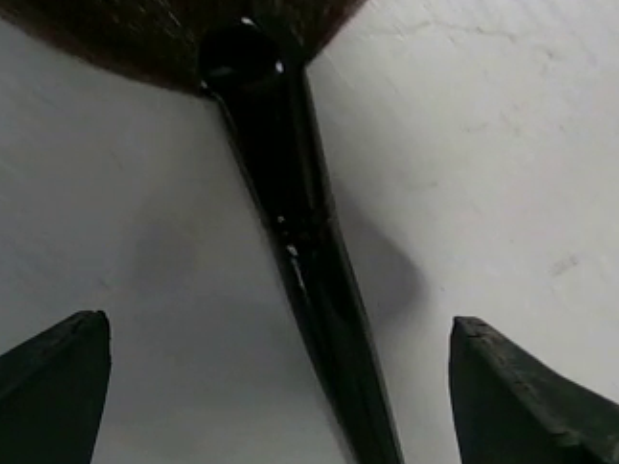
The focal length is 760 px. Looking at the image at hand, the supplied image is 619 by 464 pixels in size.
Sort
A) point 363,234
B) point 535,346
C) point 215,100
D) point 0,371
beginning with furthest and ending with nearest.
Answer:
point 535,346
point 363,234
point 215,100
point 0,371

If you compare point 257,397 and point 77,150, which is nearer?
point 77,150

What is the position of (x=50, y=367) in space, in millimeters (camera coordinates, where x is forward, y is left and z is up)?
(117, 41, -21)

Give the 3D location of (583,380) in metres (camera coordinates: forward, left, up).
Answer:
(0.185, -0.068, -0.037)

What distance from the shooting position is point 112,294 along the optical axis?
154 millimetres

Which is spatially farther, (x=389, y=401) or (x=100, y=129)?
(x=389, y=401)

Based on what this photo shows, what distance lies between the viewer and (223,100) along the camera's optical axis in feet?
0.426

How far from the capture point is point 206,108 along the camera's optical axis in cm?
13.7

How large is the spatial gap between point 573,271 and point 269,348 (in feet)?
0.229

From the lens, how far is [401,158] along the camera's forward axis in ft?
0.485

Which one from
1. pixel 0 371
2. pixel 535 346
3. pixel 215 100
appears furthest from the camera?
pixel 535 346

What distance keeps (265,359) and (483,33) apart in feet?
0.270

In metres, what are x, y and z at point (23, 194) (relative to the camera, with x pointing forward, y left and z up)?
(0.141, 0.054, 0.007)

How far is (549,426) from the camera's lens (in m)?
0.089

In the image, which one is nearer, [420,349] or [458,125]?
[458,125]

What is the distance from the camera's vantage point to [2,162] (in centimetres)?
13.7

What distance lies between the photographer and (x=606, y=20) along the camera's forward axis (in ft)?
0.459

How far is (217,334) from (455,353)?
2.01 inches

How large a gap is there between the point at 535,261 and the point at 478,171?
0.091 feet

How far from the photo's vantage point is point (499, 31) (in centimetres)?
13.8

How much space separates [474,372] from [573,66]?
6.2 centimetres

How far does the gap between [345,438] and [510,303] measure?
49 mm

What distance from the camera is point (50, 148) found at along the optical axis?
0.137 m
